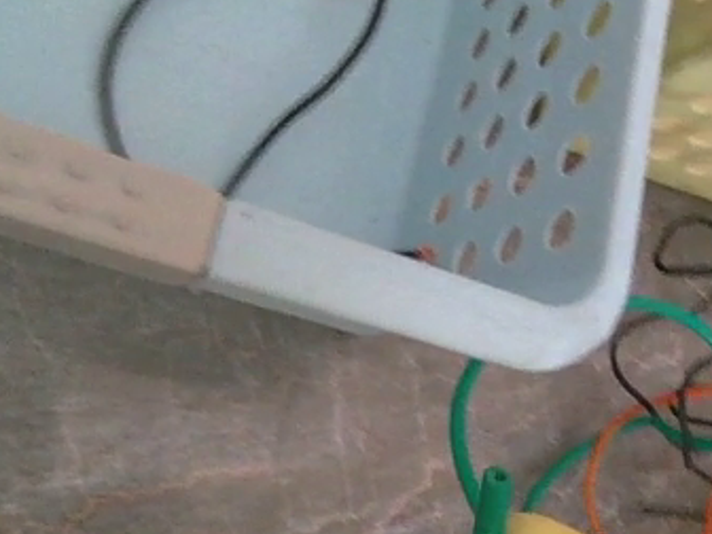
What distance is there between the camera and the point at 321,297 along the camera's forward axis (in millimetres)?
111

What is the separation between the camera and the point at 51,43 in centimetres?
18.4

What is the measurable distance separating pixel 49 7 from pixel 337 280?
0.365 ft

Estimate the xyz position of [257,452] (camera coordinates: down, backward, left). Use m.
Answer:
(0.041, -0.189, 0.021)

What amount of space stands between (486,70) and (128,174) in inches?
4.37

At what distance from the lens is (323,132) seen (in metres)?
0.204

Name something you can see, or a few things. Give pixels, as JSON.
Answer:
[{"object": "green cable", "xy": [460, 412]}]

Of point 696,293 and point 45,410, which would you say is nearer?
point 45,410

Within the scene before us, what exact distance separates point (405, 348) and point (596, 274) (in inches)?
3.26

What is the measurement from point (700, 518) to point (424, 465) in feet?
0.302

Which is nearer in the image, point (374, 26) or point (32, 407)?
point (32, 407)

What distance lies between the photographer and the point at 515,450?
21.4 cm

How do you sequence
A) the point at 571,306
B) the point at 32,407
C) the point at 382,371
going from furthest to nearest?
the point at 382,371, the point at 32,407, the point at 571,306

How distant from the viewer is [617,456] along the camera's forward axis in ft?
0.740

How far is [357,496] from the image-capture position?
196 mm

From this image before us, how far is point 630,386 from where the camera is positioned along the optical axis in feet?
0.758

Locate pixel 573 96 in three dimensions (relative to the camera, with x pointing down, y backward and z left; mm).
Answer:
(-32, -154, -41)

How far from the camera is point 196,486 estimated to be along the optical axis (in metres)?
0.183
